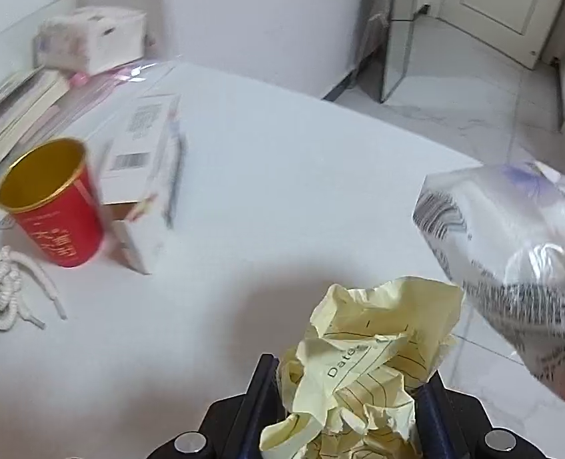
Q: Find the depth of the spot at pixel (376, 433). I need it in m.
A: ~0.087 m
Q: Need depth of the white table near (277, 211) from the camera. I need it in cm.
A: ~32.5 cm
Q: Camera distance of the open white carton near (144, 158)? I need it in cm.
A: ~27.4 cm
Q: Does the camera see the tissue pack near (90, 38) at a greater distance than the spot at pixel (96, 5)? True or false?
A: false
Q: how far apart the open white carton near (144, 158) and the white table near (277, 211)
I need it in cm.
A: ~11.3 cm
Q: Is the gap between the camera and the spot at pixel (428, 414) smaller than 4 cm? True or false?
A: false
